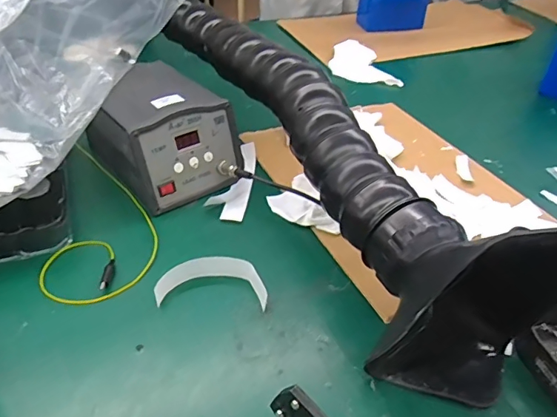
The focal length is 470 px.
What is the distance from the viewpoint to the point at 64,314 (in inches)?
16.51

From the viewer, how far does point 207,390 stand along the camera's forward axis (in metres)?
0.369

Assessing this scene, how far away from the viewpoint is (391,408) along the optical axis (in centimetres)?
35.9

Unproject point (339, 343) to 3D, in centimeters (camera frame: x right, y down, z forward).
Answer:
(5.3, 11.8, 40.9)

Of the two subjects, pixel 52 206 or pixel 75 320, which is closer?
pixel 75 320

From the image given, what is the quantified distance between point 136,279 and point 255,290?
11.5cm

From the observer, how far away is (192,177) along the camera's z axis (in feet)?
1.780

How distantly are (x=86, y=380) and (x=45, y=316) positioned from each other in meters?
0.081

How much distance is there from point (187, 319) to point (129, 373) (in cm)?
6.5

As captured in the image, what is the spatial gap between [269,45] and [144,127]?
20.1 centimetres

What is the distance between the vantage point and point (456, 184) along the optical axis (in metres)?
0.589

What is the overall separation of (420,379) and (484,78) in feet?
2.357

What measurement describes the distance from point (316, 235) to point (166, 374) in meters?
0.214

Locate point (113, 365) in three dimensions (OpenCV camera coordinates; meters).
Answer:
(-0.135, 0.129, 0.383)

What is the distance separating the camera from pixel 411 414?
0.355 meters

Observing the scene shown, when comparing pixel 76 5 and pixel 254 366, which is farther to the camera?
pixel 76 5

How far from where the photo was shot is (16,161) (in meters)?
0.472

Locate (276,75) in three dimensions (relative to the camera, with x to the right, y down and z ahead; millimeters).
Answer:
(-2, -154, 543)

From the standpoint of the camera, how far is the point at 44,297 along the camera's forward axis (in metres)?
0.430

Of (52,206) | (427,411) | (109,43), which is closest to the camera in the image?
(427,411)

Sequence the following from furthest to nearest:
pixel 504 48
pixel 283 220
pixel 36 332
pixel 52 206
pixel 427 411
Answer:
pixel 504 48
pixel 283 220
pixel 52 206
pixel 36 332
pixel 427 411

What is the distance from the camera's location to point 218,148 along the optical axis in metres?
0.553

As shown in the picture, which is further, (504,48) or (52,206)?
(504,48)
